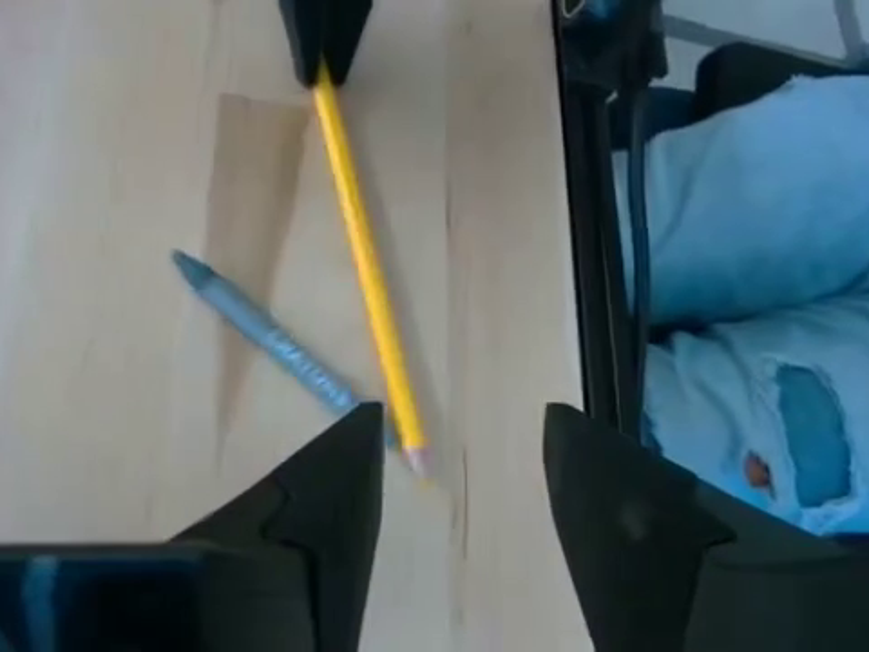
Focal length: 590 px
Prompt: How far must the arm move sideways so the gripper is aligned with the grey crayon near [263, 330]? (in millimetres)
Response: left: 61

